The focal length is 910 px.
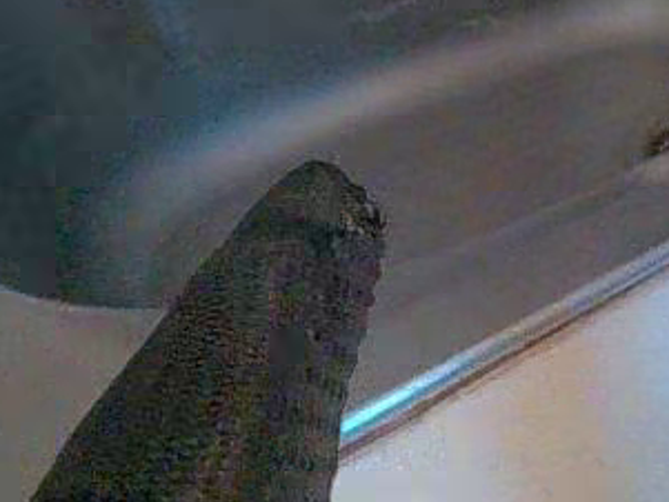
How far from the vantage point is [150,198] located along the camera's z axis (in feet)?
1.610

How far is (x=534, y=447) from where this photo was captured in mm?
136

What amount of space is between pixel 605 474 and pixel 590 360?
0.069ft

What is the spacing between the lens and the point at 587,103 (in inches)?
20.61

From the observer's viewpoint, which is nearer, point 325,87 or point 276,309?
point 276,309

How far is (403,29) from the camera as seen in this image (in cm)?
54.1

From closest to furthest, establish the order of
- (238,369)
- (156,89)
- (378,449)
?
1. (238,369)
2. (378,449)
3. (156,89)

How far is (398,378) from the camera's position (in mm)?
150

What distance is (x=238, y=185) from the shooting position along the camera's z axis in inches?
20.42

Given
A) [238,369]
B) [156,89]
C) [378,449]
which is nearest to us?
[238,369]

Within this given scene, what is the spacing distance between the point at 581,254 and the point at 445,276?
0.025 m

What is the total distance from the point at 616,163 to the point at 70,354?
1.217 ft

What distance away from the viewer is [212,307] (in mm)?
78

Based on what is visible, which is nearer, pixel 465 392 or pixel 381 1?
pixel 465 392

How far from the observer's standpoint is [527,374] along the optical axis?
0.146m

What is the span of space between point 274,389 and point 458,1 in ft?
1.664

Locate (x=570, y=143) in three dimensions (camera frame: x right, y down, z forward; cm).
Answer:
(13.6, -6.2, 50.4)

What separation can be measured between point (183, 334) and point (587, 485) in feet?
0.252

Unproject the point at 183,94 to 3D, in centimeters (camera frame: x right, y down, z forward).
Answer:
(-8.1, -8.6, 50.0)

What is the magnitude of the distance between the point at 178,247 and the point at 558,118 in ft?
0.746

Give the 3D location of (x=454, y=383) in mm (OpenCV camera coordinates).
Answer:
(20, 21, 148)

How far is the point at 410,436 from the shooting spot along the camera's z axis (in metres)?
0.144
